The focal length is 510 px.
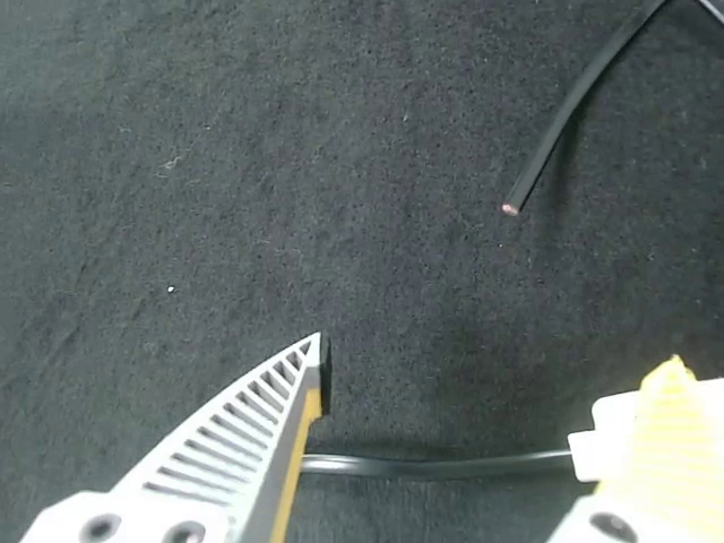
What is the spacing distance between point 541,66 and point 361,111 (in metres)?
0.06

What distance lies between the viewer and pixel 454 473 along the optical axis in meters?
0.15

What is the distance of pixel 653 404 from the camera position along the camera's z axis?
102 mm

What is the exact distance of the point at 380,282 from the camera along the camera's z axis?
16.8 cm

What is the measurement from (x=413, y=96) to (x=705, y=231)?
0.320 feet

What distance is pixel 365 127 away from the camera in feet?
0.59

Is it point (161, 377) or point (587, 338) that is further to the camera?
point (161, 377)

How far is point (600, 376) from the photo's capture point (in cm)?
14.6

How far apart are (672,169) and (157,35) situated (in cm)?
19.7

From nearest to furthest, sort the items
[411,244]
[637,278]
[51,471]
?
[637,278], [411,244], [51,471]

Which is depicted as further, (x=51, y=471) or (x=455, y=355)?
(x=51, y=471)

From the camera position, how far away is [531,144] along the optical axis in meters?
0.16

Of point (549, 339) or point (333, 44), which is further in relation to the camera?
point (333, 44)

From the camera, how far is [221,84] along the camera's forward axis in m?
0.20

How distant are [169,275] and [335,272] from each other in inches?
2.57

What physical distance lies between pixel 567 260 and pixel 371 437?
8.0 centimetres

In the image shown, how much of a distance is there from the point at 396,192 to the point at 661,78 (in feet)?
0.28

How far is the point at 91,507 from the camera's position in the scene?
73 mm

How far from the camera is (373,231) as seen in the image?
0.17m

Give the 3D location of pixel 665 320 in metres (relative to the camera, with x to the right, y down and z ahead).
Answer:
(0.088, 0.016, 0.144)

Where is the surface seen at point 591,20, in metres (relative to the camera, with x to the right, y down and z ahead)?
(0.077, -0.078, 0.165)

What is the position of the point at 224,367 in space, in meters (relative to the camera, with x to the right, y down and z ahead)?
(-0.043, 0.035, 0.179)

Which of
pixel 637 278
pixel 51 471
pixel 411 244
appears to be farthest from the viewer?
pixel 51 471
